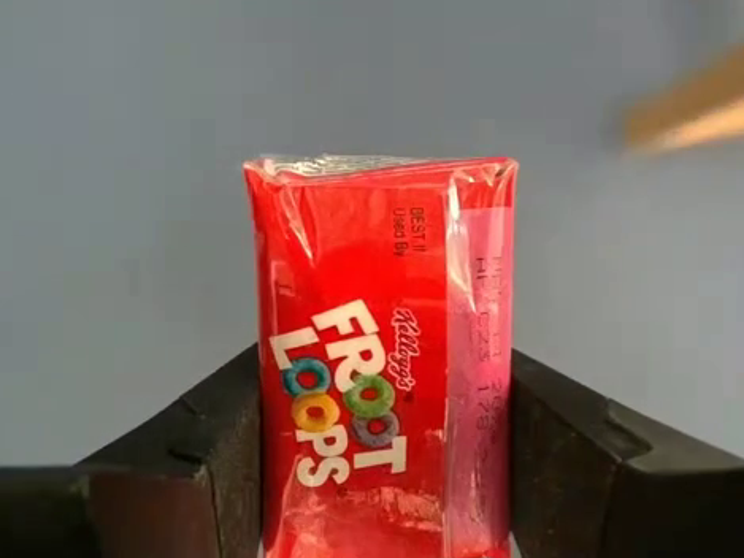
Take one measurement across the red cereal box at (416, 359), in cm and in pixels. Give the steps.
Physical size ≈ 4.0 cm
Edges: (260, 359), (510, 359)
Size in pixels = 510 - 260 = 250 px
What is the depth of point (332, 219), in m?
0.075
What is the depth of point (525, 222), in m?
0.255
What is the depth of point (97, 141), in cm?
25.6
